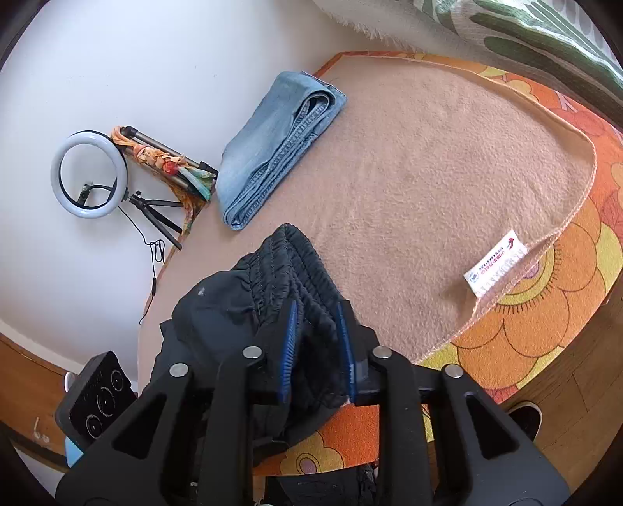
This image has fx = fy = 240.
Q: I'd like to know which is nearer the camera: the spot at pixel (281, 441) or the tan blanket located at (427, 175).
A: the spot at pixel (281, 441)
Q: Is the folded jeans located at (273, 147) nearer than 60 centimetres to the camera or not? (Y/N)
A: Y
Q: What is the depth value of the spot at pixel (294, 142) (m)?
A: 0.293 metres
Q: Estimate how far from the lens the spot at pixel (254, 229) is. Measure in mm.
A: 325 millimetres
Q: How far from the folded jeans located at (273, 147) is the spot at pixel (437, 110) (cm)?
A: 21.6 centimetres
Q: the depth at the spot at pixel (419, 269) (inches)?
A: 5.9 inches
